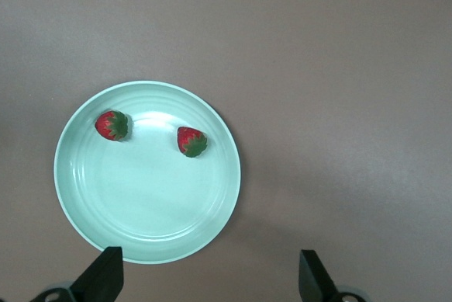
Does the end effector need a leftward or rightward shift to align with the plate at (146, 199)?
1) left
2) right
1

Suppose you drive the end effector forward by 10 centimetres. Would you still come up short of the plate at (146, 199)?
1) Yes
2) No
1

